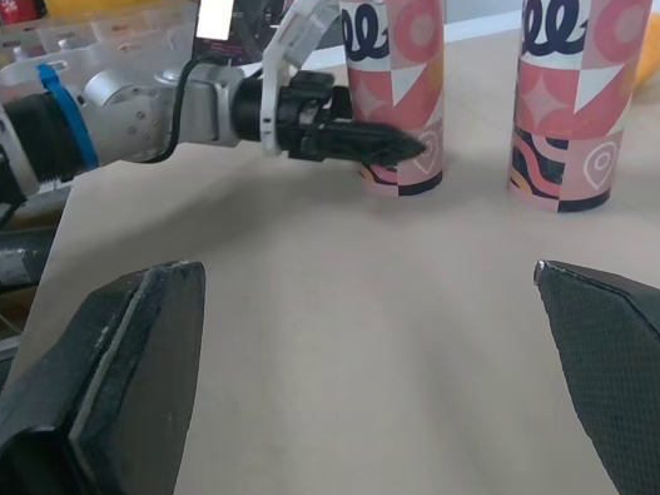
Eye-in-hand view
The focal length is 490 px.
Need the farther of the point at <355, 255> and the point at <326, 489> from the camera.

point at <355, 255>

Looking at this photo, what's the depth of the point at <197, 293>? I need it in inches. A rough figure will do.

4

Which of these is closer to the viewer: the point at <392, 216> or the point at <376, 316>?

point at <376, 316>

What's the camera depth reading for the point at <289, 64>? I need it in inches. A rough figure will do.

13

What is the Euclidean distance between the point at <289, 64> and the point at <326, 489>? I need it in inches. A rough figure will do.

11

What's the camera depth reading for the point at <407, 301>? I need it in inches. A rough figure will do.

11

how far away is the point at <407, 301> from the point at <392, 216>
I need it in inches. A rough figure will do.

3

